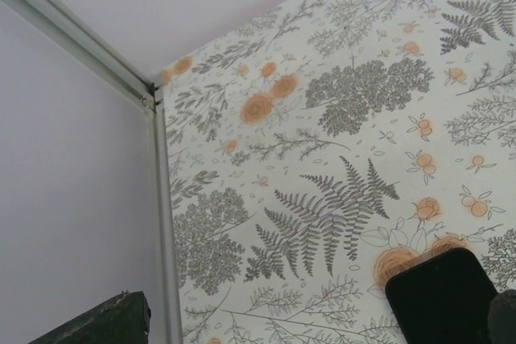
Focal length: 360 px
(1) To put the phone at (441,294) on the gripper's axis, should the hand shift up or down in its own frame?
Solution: Down
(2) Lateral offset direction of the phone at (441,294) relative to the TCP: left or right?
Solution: Right
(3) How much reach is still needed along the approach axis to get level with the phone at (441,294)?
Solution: 130 mm
